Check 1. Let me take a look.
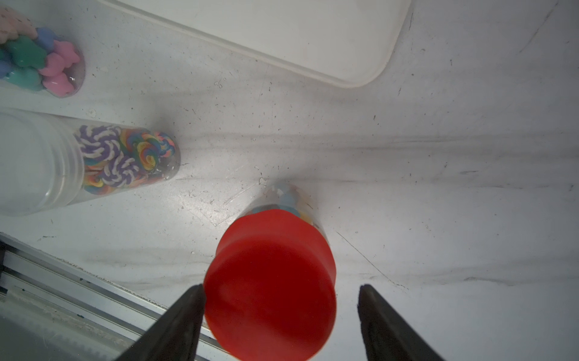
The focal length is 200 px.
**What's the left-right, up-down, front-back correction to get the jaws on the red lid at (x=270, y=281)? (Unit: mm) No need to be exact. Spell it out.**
five millimetres left / seventeen millimetres up / seven millimetres back

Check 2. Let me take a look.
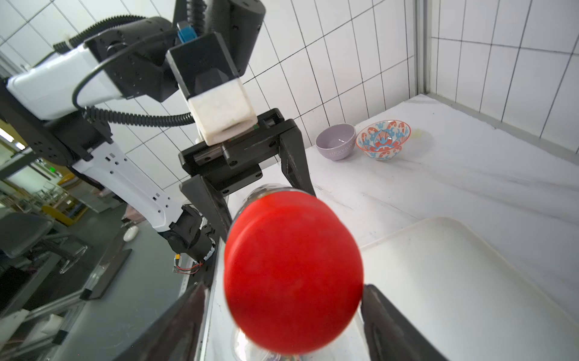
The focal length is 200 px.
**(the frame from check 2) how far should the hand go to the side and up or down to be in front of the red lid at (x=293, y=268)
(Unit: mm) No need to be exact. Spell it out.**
four millimetres right / twenty-one millimetres up

